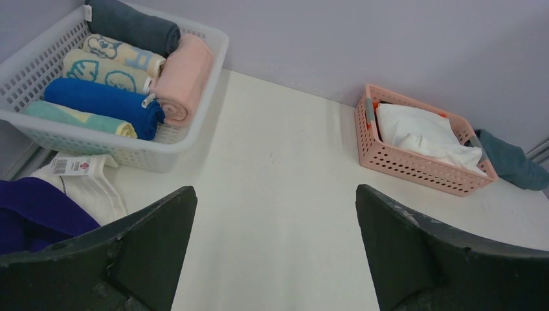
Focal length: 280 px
Find the depth of the white basket at (97, 146).
36.7 centimetres.
Can you tell how far the surface at (336, 90) is from the camera?
Somewhere near 71.0 centimetres.
Find the depth of the surface at (482, 136).
The surface at (482, 136) sits about 74.6 centimetres away.
Distance from camera: which is greater, the surface at (263, 34) or the surface at (191, 216)?
the surface at (263, 34)
